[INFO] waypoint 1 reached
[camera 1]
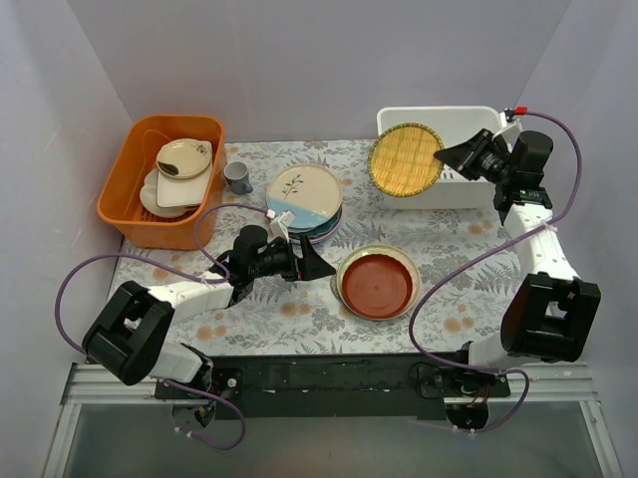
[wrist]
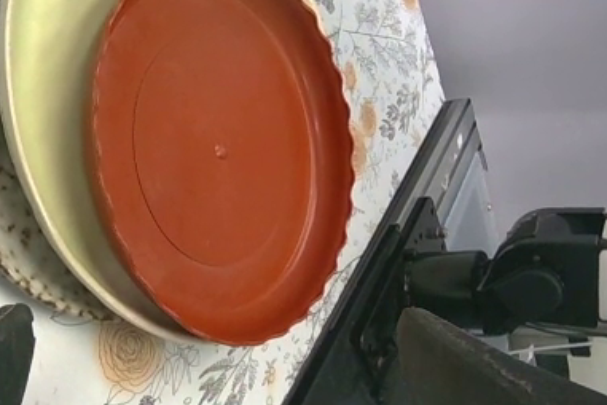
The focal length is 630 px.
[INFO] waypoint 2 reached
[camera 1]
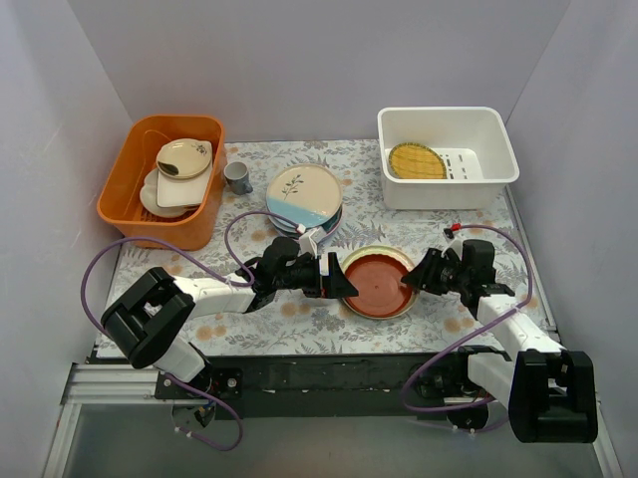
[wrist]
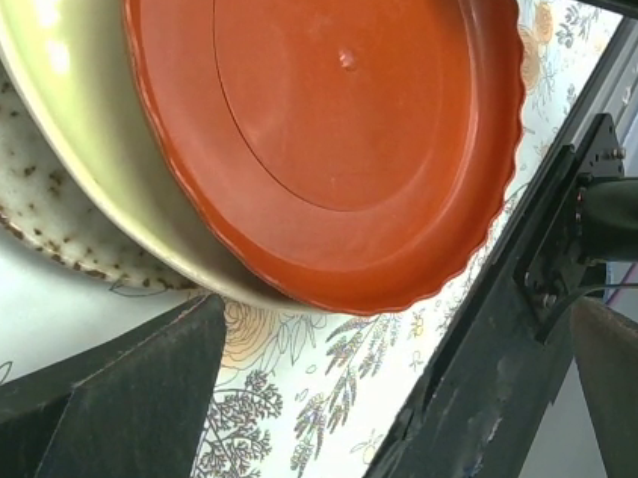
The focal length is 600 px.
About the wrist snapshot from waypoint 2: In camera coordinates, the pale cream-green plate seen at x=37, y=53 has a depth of 13.3cm.
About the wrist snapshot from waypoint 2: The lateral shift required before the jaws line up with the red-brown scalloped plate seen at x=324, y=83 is 2.5cm to the left.
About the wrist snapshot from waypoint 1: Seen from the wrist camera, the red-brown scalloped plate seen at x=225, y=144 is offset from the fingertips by 0.3cm to the right.
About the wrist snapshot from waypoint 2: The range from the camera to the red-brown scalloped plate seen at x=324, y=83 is 19.9cm.
